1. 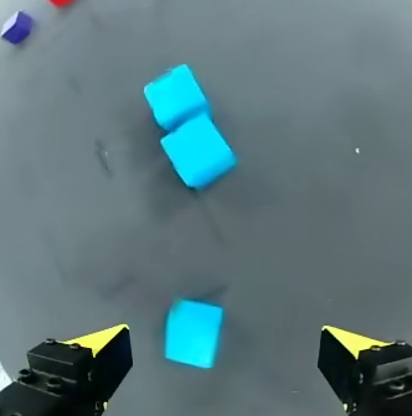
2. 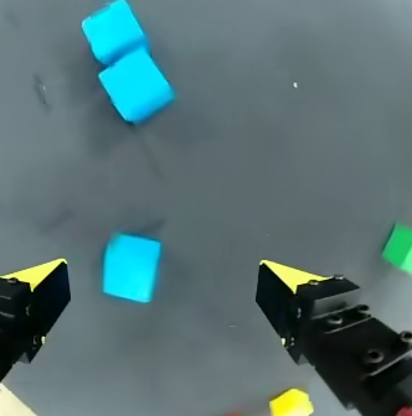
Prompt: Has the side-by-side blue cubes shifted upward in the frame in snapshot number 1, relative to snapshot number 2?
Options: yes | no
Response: no

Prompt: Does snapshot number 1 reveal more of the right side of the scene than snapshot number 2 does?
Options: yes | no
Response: no

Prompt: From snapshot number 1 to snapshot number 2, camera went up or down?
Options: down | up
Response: down

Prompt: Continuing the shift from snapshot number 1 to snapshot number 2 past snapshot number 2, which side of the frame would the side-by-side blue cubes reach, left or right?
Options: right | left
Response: left

